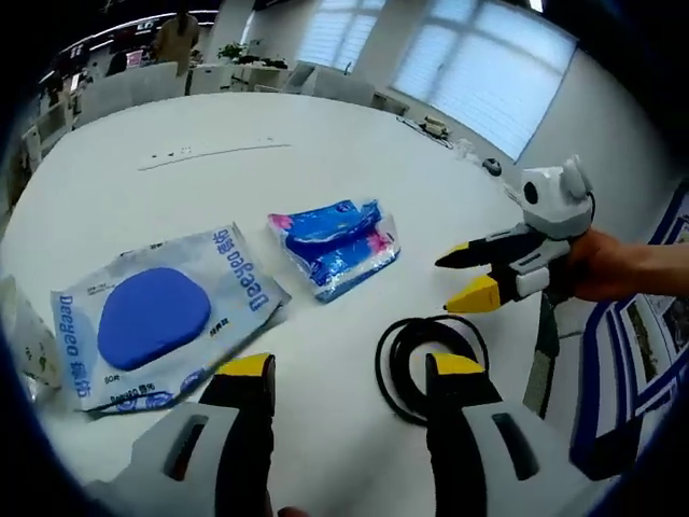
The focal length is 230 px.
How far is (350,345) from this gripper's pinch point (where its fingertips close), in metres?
0.056

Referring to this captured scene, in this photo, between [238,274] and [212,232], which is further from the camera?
[212,232]

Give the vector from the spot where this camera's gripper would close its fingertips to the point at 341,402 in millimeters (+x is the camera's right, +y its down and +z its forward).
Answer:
(-4, 54, 17)

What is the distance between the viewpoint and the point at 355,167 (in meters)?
0.412

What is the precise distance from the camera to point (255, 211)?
241 millimetres

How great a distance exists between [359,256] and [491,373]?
20.3 cm

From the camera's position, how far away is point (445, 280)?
27.4 cm

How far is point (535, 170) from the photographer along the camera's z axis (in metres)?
0.151

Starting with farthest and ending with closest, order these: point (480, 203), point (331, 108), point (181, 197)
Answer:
point (331, 108) > point (480, 203) > point (181, 197)

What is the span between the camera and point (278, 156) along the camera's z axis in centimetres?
34.7

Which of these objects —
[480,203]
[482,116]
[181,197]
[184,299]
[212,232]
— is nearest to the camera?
[184,299]

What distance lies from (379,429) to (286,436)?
67 millimetres

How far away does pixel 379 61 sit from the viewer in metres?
2.046

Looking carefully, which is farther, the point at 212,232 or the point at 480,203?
the point at 480,203

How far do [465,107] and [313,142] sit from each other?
2.190 m

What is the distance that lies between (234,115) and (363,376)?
2.018 feet

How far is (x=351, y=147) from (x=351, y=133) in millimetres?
129

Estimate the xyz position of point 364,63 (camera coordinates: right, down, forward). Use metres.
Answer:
(0.175, -2.545, 2.175)

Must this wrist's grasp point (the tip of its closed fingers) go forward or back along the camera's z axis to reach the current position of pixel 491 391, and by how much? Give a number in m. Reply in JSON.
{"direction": "back", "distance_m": 0.057}

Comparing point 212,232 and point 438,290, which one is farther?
point 438,290

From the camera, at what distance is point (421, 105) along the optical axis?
200.1 cm

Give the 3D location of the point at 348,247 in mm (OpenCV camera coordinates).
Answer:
(-3, -11, 238)

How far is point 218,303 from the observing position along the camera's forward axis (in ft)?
0.496

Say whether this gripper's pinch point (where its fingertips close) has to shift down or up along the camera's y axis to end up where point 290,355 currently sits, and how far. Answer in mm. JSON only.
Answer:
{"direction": "down", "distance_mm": 22}

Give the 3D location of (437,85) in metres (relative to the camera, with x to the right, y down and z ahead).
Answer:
(0.924, -1.831, 1.789)

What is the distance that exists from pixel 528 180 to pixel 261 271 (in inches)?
10.07

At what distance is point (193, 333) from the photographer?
0.126m
